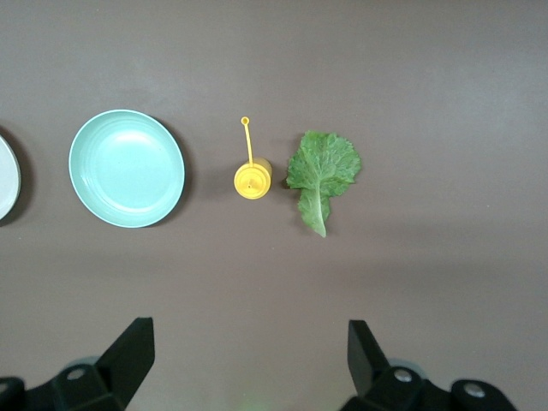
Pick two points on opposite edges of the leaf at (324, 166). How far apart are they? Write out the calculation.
Real size ≈ 14.0 cm
Edge pixels: (300, 211), (340, 137)
Size in the image = sqrt((340 - 300)^2 + (211 - 137)^2) = 84 px
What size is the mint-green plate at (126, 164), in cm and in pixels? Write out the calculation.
Real size ≈ 19.9 cm
Edge pixels: (126, 110), (126, 227)
Size in the image = 227 - 110 = 117 px
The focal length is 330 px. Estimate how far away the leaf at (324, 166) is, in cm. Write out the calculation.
Depth = focal length * real size / size in the image = 330 * 14.0 / 84 = 55.0 cm
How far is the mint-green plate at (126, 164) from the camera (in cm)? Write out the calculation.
Depth = focal length * real size / size in the image = 330 * 19.9 / 117 = 56.1 cm
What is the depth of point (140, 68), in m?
0.55
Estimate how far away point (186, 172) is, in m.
0.58
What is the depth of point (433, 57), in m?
0.53
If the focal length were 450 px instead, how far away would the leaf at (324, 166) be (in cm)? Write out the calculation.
Depth = focal length * real size / size in the image = 450 * 14.0 / 84 = 75.0 cm
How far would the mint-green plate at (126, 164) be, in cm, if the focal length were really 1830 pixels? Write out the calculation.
Depth = focal length * real size / size in the image = 1830 * 19.9 / 117 = 311.3 cm
